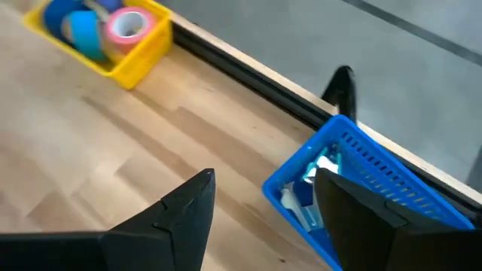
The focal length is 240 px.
To slide the blue basket @ 376,181 away from the centre of the photo, which side of it should I push, right or left? Left
Moving from the tape rolls @ 123,22 to the black rail @ 248,71, does the horizontal pixel coordinate increase? Yes
Suppose a caption reads 'the tape rolls @ 123,22 appears on the right side of the black rail @ 248,71'. Is the caption in error? Yes
Suppose the wrist-camera picture is spun 180 degrees. Of the black rail @ 248,71 or the tape rolls @ 123,22, which ends up closer to the image's top? The black rail
